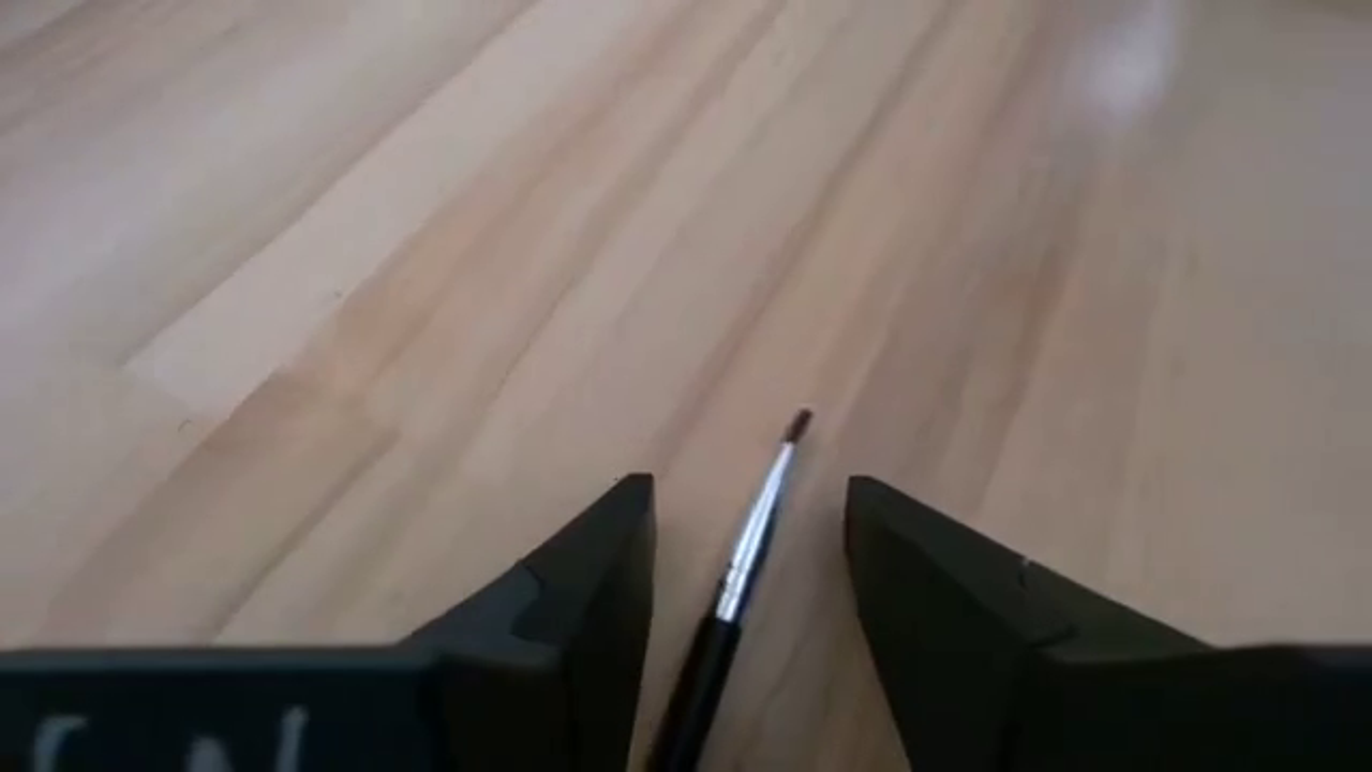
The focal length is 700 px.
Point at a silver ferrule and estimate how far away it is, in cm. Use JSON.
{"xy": [755, 537], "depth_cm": 10.5}
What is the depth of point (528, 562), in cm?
7.6
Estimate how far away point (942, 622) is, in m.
0.07
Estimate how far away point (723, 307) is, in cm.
12.3
